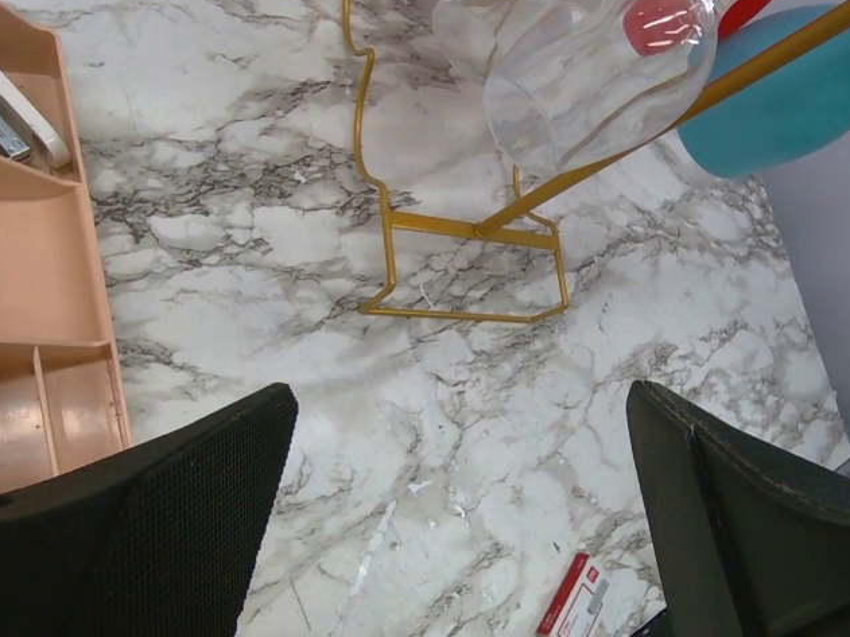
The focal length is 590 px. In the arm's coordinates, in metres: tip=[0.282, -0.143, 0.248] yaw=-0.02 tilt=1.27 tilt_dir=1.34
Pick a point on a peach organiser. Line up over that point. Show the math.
Peach organiser: pixel (19, 418)
Going straight down, the gripper lands at: (236, 466)
Gap right in the image ≈ -0.102 m
Gap up in the image ≈ 0.017 m
Image right, in the arm's axes = (cos(yaw), sin(yaw)) = (cos(-0.02), sin(-0.02)) = (1.000, -0.020)
Image up, in the arm's axes = (-sin(yaw), cos(yaw)) = (0.020, 1.000)
Move = gap right · image right + gap up · image up = -0.102 · (1.000, -0.020) + 0.017 · (0.020, 1.000) = (-0.102, 0.019) m
Target = tip + move = (0.282, -0.143) + (-0.102, 0.019) = (0.180, -0.124) m
Distance to move = √((-0.102)² + 0.019²) = 0.104 m
Lined up before the move (within 0.02 m)? 0.104 ≥ 0.02, so no
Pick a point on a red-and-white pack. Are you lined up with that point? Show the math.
Red-and-white pack: pixel (575, 597)
Going straight down, the gripper lands at: (236, 466)
Gap right in the image ≈ 0.246 m
Gap up in the image ≈ -0.082 m
Image right, in the arm's axes = (cos(yaw), sin(yaw)) = (cos(-0.02), sin(-0.02)) = (1.000, -0.020)
Image up, in the arm's axes = (-sin(yaw), cos(yaw)) = (0.020, 1.000)
Move = gap right · image right + gap up · image up = 0.246 · (1.000, -0.020) + (-0.082) · (0.020, 1.000) = (0.244, -0.087) m
Target = tip + move = (0.282, -0.143) + (0.244, -0.087) = (0.526, -0.230) m
Distance to move = √(0.244² + (-0.087)²) = 0.259 m
Lined up (within 0.02 m)? 0.259 ≥ 0.02, so no
